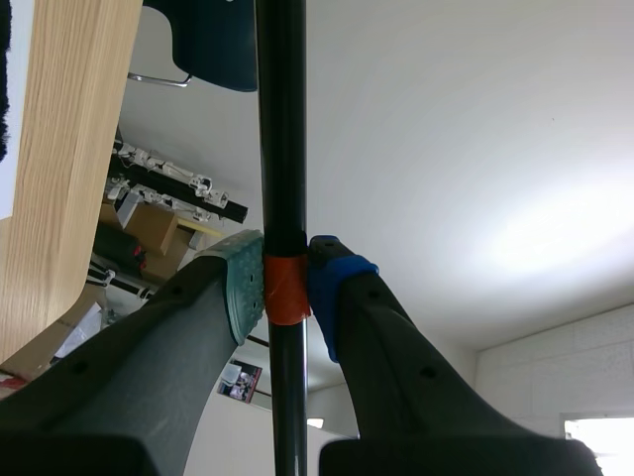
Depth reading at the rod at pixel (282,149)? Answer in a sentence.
It's roughly 0.11 metres from the lens.

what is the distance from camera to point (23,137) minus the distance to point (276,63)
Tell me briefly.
0.23 metres farther.

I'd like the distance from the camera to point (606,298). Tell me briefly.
Depth: 1.72 metres.

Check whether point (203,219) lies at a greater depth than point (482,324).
No.

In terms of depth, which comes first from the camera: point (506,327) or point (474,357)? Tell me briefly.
Point (506,327), I think.

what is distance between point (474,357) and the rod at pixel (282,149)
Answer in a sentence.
I get 2.92 metres.

